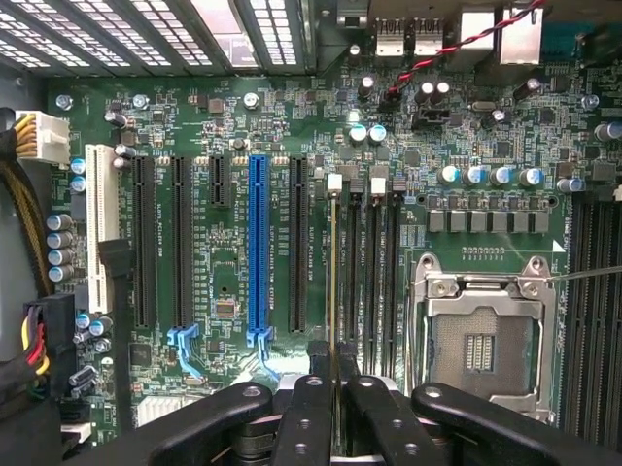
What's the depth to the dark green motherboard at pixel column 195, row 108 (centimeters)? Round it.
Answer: 20 cm
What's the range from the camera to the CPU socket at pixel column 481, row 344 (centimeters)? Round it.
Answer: 20 cm
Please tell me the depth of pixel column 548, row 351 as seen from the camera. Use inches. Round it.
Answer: 8 in
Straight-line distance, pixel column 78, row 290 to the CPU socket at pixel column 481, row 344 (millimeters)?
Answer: 217 mm
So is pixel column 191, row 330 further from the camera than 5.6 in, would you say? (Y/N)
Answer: Y
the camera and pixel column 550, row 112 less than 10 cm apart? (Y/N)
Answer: N
